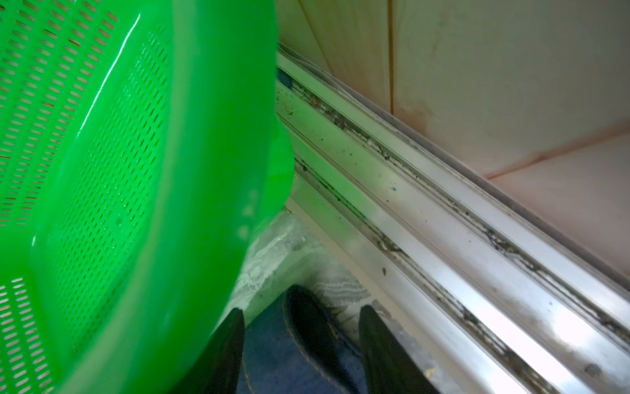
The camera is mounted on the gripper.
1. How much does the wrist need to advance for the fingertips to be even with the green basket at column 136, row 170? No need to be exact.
11 cm.
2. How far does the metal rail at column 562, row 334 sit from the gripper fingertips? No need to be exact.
The metal rail at column 562, row 334 is 11 cm away.
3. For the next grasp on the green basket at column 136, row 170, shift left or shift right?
My answer: left.
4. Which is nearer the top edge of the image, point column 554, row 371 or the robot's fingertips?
The robot's fingertips are closer to the top edge than point column 554, row 371.
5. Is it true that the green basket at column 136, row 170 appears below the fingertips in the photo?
No.
